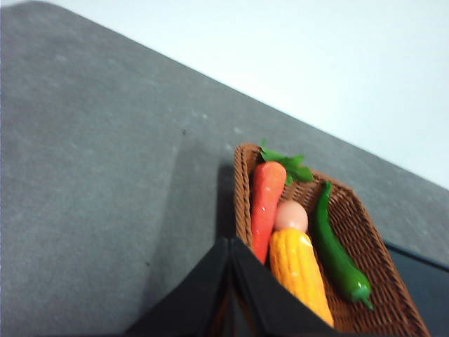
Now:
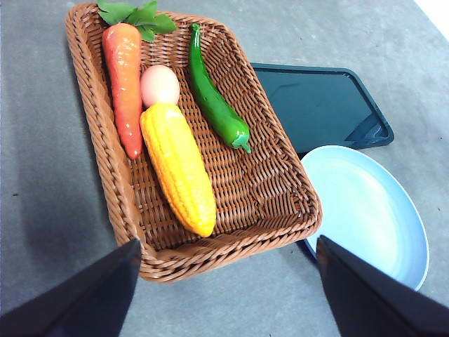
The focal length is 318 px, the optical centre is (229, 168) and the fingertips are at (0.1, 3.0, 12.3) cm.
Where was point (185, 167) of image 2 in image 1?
[310, 292]
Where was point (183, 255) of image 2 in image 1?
out of view
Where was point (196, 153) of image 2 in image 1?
[321, 284]
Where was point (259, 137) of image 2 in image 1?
[381, 299]
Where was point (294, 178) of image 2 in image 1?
out of view
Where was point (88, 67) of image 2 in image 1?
[246, 182]
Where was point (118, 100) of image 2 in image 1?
[257, 216]
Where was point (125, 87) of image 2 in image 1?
[265, 208]
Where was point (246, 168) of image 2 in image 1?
[360, 328]
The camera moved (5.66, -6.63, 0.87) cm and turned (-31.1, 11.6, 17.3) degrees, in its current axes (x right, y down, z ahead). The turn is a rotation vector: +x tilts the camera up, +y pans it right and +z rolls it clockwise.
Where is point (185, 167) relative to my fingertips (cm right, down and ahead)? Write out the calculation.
In image 1: (310, 292)
Lens distortion: small
Corrected for the turn = (310, 292) rotated by (31.1, -11.6, -17.3) degrees = (247, 96)
Disparity in y = 96 - 167 = -71 px
Pixels from centre = 96 - 168 = -72 px
Depth = (focal length * move down - pixels from centre * move ahead) / disparity = (318 * (-6.63) - (-72) * 0.87) / (-71) = (-2108.34 - (-62.64)) / (-71) = -2045.7 / (-71) = 28.8 cm
Right of the camera = (x - centre x) * depth / focal length = (185 - 229) * 28.8 / 318 = -4.0 cm
Down from the camera = (y - centre y) * depth / focal length = (167 - 168) * 28.8 / 318 = -0.1 cm
Offset = (right, down, depth) - fingertips = (-4.0, -0.1, 28.8) - (0.1, 3.0, 12.3) = (-4.1, -3.1, 16.5) cm
Is that point where the fingertips would close? no
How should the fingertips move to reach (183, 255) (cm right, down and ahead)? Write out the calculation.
In image 1: out of view, so can't triangulate
Estimated depth: about 25.0 cm
Right of the camera = (x - centre x) * depth / focal length = (183 - 229) * 25.0 / 318 = -3.6 cm
Down from the camera = (y - centre y) * depth / focal length = (255 - 168) * 25.0 / 318 = 6.8 cm
Offset = (right, down, depth) - fingertips = (-3.6, 6.8, 25.0) - (0.1, 3.0, 12.3) = (-3.7, 3.8, 12.7) cm
Is that point where the fingertips would close? no
